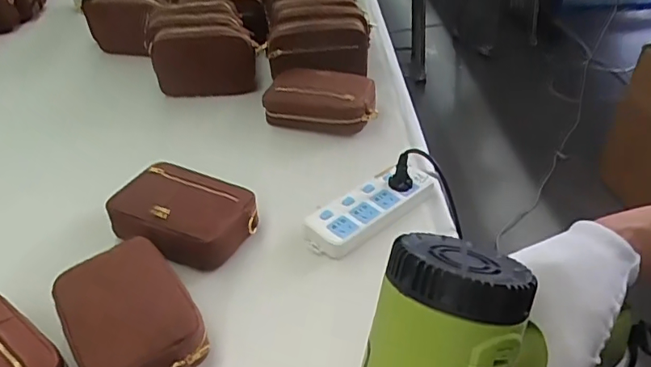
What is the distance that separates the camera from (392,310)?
247mm

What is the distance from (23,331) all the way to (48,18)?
1010 millimetres

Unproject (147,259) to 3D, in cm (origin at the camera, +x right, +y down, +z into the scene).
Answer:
(-20.4, 8.7, 60.4)

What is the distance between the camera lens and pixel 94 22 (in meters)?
1.101

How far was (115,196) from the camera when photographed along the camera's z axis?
2.301 feet

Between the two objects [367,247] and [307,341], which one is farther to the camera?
[367,247]

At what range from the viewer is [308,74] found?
35.22 inches

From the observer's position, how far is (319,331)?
61.7 centimetres

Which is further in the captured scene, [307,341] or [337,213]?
[337,213]

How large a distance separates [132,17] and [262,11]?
24.7 cm

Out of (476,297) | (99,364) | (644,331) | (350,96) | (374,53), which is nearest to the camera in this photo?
(476,297)

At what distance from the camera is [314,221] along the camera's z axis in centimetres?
69.7

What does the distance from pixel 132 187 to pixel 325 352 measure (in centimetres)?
33.8

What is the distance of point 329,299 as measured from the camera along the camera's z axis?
647mm

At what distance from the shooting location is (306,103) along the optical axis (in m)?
0.864

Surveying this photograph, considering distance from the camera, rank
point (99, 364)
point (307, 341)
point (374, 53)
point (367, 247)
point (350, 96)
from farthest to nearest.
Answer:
point (374, 53)
point (350, 96)
point (367, 247)
point (307, 341)
point (99, 364)

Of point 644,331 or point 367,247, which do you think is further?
point 367,247

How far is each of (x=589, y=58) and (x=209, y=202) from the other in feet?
7.339

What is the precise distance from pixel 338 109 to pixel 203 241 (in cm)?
33.2

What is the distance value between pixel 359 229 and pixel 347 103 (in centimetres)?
25.3

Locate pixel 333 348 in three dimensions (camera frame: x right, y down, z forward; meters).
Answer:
(0.010, 0.189, 0.605)

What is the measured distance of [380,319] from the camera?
25.7cm

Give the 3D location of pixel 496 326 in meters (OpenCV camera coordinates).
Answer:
(0.074, 0.062, 0.230)
